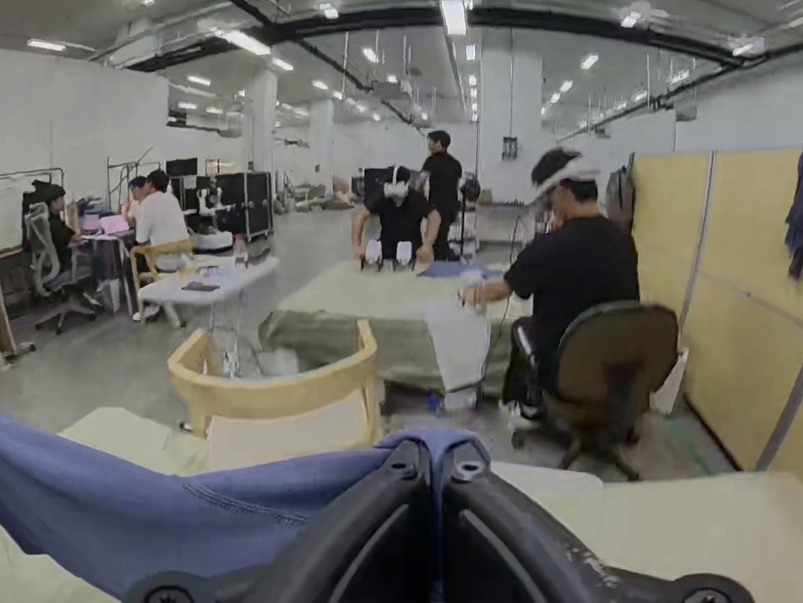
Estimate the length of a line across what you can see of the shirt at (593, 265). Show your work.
True span ≈ 37.9 cm
Opposite edges: (533, 303), (632, 241)
Apparent span = √((632 - 533)² + (303 - 241)²) = 117 px
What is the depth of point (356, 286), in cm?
216.6
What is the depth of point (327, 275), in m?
2.380
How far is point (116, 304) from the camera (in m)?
2.717
